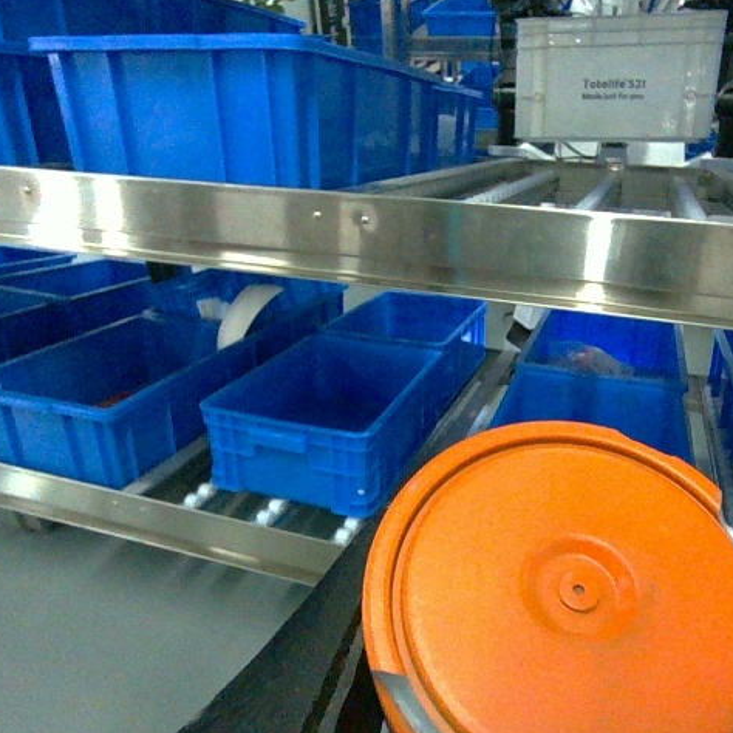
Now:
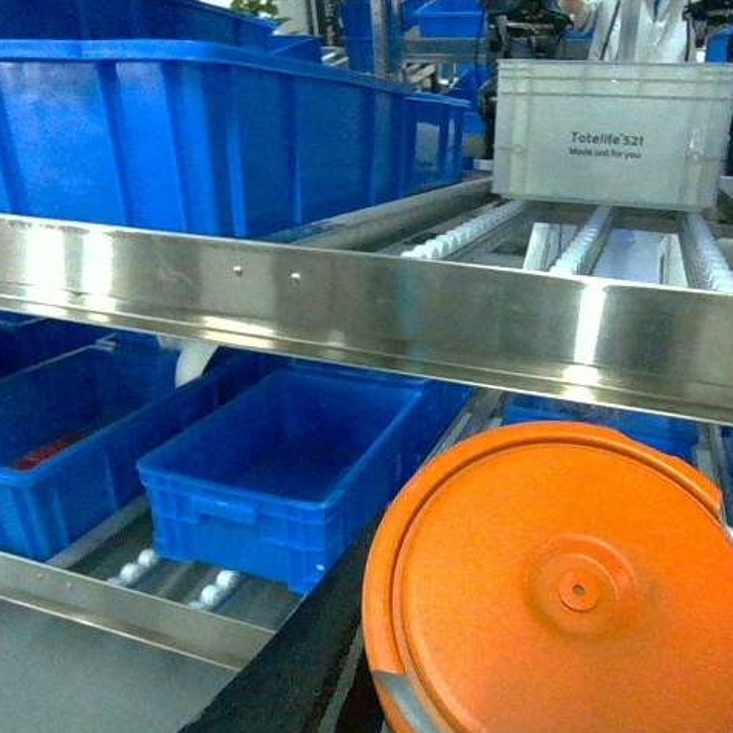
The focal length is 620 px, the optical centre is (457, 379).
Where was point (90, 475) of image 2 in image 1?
[156, 418]
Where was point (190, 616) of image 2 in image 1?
[252, 532]
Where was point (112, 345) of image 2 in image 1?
[156, 315]
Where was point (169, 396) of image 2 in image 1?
[213, 356]
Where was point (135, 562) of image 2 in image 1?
[195, 493]
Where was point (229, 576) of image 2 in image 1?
[279, 503]
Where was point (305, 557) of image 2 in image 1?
[348, 482]
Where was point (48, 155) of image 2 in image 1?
[162, 127]
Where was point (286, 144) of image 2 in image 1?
[348, 119]
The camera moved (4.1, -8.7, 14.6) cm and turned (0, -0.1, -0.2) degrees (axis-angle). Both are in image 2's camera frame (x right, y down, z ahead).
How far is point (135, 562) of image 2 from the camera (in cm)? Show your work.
In image 1: (195, 493)
Lens distortion: small
Corrected for the turn = (195, 493) rotated by (0, 0.1, 0.2) degrees = (196, 492)
Parallax in y = 492 − 562 = -70 px
Pixels from centre = 492 − 379 = 113 px
Depth = (focal length × move down − pixels from centre × move ahead) / parallax = (620 × (-8.7) − 113 × 14.6) / (-70) = (-5394 − 1649.8) / (-70) = -7043.8 / (-70) = 100.6 cm
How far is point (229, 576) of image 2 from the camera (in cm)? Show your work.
In image 1: (279, 503)
Lens distortion: small
Corrected for the turn = (279, 503) rotated by (0, 0.1, 0.2) degrees = (280, 502)
Parallax in y = 502 − 576 = -74 px
Pixels from centre = 502 − 379 = 123 px
Depth = (focal length × move down − pixels from centre × move ahead) / parallax = (620 × (-8.7) − 123 × 14.6) / (-74) = (-5394 − 1795.8) / (-74) = -7189.8 / (-74) = 97.2 cm
